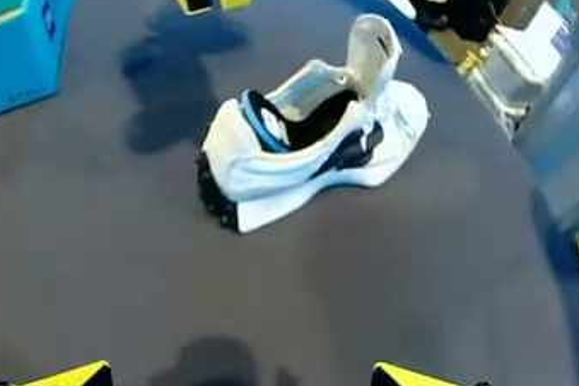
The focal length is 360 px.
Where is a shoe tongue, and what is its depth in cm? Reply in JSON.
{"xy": [265, 116], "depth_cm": 28.6}
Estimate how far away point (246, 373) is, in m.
0.291
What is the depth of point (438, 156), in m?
0.409
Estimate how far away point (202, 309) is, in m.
0.313
